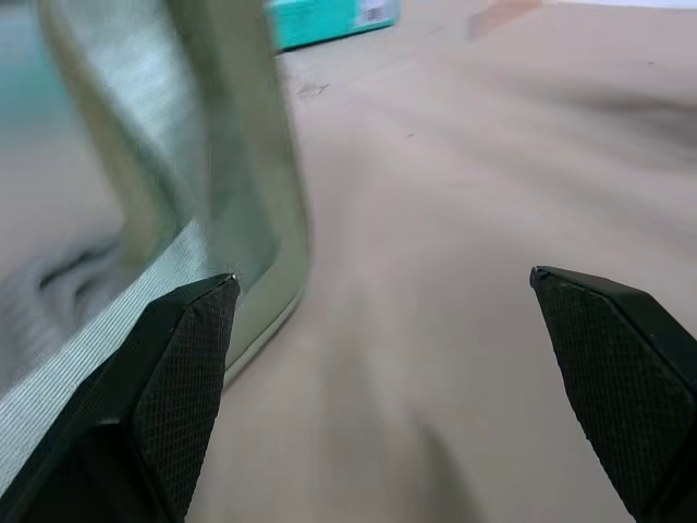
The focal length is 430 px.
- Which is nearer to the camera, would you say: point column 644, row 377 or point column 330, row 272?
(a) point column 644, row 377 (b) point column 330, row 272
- a
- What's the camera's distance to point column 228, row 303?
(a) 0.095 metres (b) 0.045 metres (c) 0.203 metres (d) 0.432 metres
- a
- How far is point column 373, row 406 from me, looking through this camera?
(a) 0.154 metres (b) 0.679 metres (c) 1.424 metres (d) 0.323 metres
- a
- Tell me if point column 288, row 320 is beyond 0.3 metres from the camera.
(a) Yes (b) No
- b
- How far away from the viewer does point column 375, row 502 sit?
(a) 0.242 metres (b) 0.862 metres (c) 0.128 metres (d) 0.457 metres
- c
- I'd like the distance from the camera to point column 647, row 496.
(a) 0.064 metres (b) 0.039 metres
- a
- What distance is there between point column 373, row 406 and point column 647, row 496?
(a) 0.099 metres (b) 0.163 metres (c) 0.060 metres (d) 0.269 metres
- a
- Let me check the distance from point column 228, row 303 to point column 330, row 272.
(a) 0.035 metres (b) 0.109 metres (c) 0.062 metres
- b
